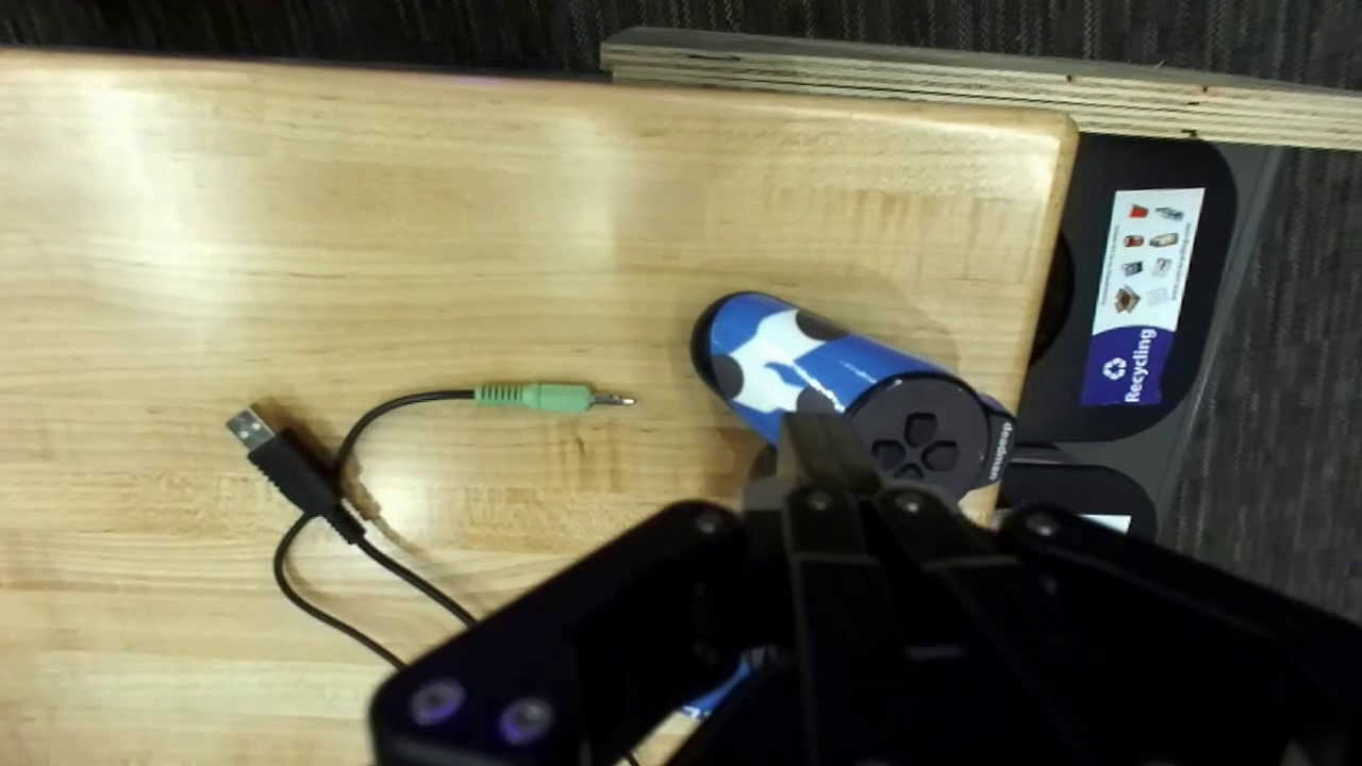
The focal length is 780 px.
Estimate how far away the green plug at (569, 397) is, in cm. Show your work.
Actual size ≈ 5.2 cm
Endpoints: (471, 394), (635, 400)
Size in the image = sqrt((635 - 471)^2 + (400 - 394)^2) = 164 px
Distance = focal length * actual size / size in the image = 780 * 5.2 / 164 = 24.7 cm
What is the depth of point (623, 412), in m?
0.259
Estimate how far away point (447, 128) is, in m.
0.228
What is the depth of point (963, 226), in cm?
23.8
